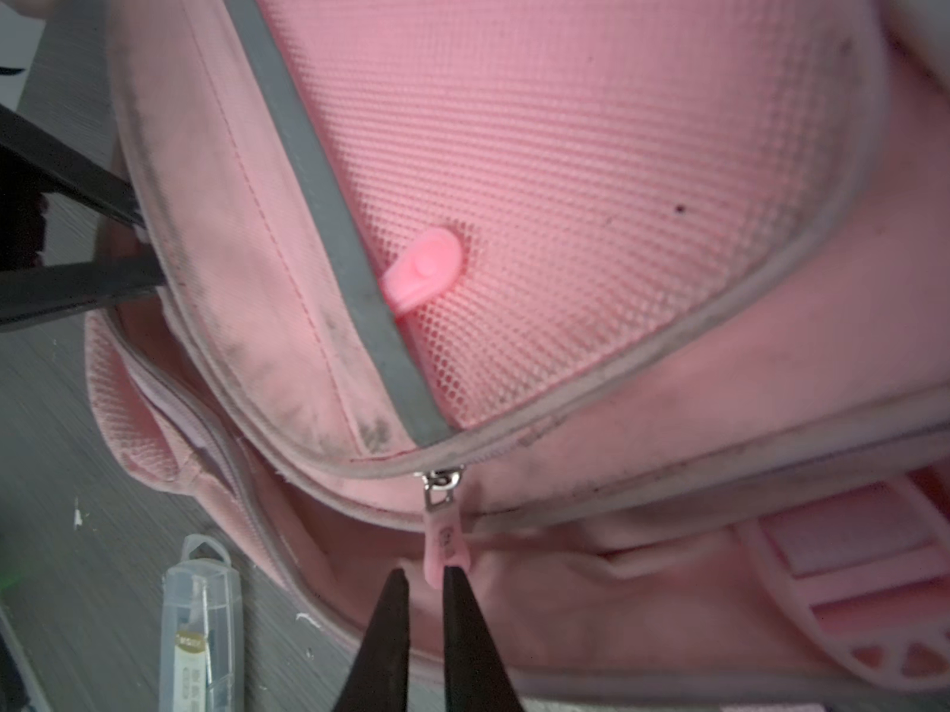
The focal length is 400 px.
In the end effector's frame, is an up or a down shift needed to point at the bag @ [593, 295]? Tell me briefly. It's up.
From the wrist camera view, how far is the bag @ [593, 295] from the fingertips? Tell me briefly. approx 0.072 m
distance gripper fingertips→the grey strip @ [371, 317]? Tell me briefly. It's 0.061 m.
